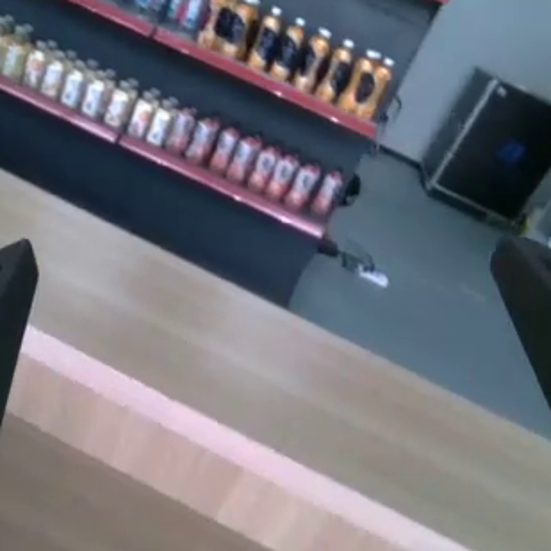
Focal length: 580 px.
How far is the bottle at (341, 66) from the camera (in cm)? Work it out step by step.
Actual size ~ 19.4 cm
Edges: (325, 101), (352, 43)
Size in pixels = sqrt((352 - 325)**2 + (101 - 43)**2) = 64 px
Distance from the camera = focal length * actual size / size in pixels = 580 * 19.4 / 64 = 175.8 cm
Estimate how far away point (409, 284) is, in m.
3.237
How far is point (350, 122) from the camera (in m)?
1.917
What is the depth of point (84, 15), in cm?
216.5
